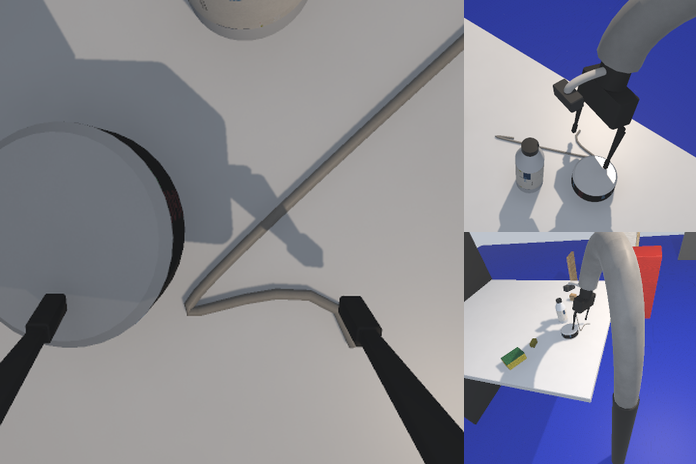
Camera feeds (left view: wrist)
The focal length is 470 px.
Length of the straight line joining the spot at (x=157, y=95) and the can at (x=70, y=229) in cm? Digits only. 7
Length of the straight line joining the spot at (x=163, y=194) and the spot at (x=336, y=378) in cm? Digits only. 11
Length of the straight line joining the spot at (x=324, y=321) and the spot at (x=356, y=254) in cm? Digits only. 3
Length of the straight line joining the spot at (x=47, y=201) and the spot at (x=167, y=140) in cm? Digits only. 6
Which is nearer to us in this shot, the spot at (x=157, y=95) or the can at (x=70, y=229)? can at (x=70, y=229)
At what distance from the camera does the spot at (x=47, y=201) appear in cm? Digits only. 16
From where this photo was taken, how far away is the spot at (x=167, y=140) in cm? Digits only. 19
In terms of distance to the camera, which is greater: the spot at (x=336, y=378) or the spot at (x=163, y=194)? spot at (x=336, y=378)
